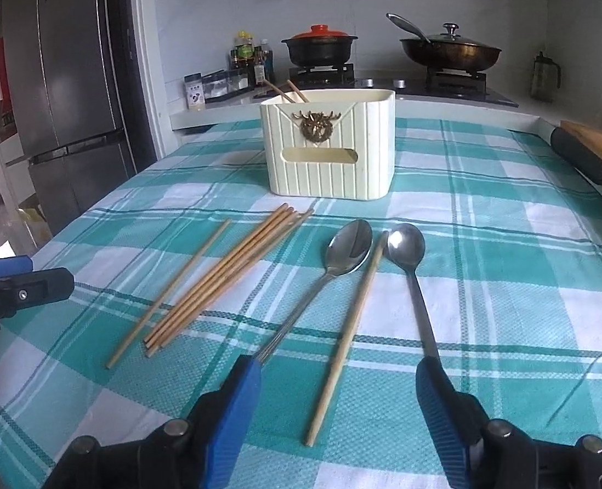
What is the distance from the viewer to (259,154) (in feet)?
2.06

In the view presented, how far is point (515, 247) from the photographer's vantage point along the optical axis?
300mm

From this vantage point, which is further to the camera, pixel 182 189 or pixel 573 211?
pixel 182 189

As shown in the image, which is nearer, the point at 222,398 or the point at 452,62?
the point at 222,398

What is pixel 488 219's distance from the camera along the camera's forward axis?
0.35m

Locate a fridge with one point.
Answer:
(68, 84)

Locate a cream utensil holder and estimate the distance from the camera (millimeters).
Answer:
(328,145), 391 millimeters

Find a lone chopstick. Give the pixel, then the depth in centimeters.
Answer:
(171, 287), 30.9 centimeters

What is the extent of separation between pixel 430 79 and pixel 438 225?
2.514 feet

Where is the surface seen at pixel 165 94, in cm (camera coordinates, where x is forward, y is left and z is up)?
(90.7, 42.3, 46.3)

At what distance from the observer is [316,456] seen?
161mm

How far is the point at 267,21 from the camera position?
1216 mm

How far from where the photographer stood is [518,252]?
0.963 ft

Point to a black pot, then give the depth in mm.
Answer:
[319,49], 941 mm

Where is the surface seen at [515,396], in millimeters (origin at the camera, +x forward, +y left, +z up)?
(167, -136, -96)

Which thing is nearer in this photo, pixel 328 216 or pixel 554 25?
pixel 328 216

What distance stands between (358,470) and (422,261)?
0.20 meters

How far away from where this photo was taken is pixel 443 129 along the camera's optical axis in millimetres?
689

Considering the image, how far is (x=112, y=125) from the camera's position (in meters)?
0.96

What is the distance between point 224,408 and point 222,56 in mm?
1373

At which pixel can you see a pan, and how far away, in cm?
[449, 51], 77.2 cm

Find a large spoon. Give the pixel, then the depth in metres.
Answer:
(348, 242), 0.307 metres

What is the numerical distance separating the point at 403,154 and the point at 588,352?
45.0 cm
